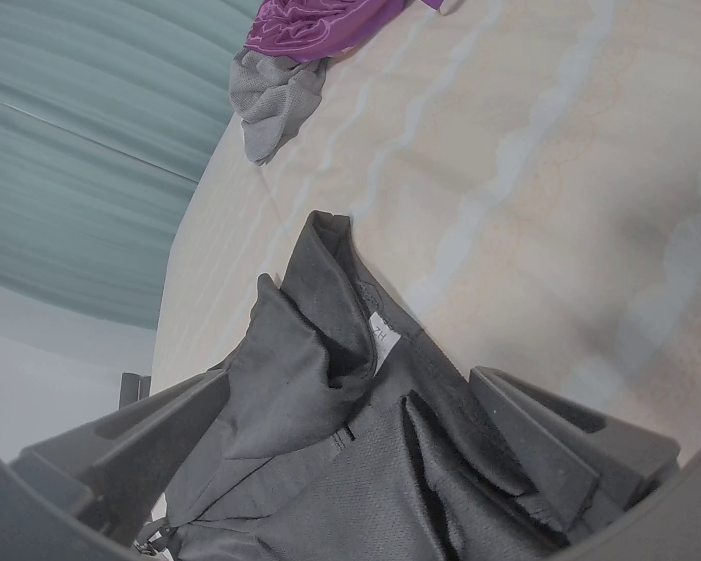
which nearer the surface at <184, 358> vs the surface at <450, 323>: surface at <450, 323>
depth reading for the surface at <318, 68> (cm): 28.9
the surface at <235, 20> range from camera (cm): 88.0
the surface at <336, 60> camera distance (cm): 26.9
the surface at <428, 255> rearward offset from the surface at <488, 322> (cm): 2.8
